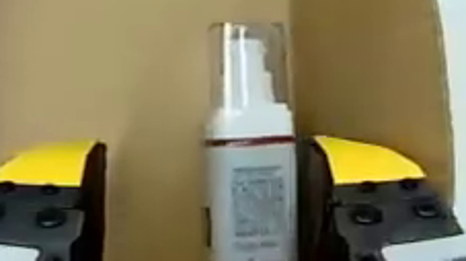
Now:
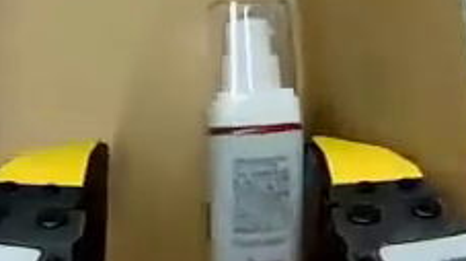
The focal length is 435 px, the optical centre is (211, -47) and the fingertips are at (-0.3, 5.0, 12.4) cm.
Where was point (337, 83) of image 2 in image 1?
[322, 97]
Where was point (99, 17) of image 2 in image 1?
[106, 33]
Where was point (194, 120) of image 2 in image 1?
[192, 131]
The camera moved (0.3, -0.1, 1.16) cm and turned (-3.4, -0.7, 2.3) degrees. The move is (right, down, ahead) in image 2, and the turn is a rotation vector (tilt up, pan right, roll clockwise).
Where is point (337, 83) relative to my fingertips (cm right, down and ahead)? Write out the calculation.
Match in image 1: (322, 97)
Lens distortion: too large to triangulate
Depth ~ 13.3 cm
Right of the camera ~ 4.1 cm
Down from the camera ~ 4.2 cm
From the fingertips = (right, down, depth) - fingertips = (4.1, 4.2, 13.3) - (-0.3, 5.0, 12.4) = (4.4, -0.8, 0.9) cm
Is that point where the fingertips would close? maybe
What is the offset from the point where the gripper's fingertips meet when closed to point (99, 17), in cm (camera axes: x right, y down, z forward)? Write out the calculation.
Match in image 1: (106, 33)
Lens distortion: small
With the camera's turn undone = (106, 33) rotated by (3.4, 0.7, -2.3) degrees = (115, 10)
Parallax in x = 115 - 99 = 16 px
Pixels from centre = 115 - 211 = -96 px
Depth = (focal length * move right - pixels from centre * move ahead) / parallax = (435 * 0.3 - (-96) * 1.16) / 16 = (130.5 - (-111.36)) / 16 = 241.86 / 16 = 15.1 cm
Right of the camera = (x - centre x) * depth / focal length = (99 - 211) * 15.1 / 435 = -3.9 cm
Down from the camera = (y - centre y) * depth / focal length = (17 - (-47)) * 15.1 / 435 = 2.2 cm
From the fingertips = (right, down, depth) - fingertips = (-3.9, 2.2, 15.1) - (-0.3, 5.0, 12.4) = (-3.6, -2.8, 2.7) cm
Is that point where the fingertips would close? no
